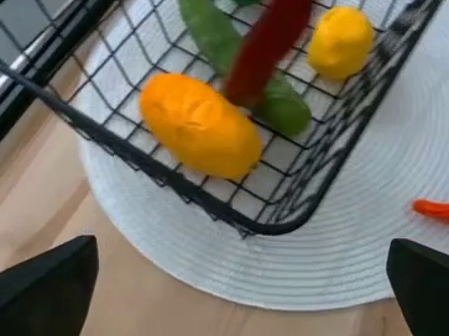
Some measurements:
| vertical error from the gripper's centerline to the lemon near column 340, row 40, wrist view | 6 centimeters up |
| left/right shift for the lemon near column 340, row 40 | 9 centimeters to the right |
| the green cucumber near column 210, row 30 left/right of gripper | left |
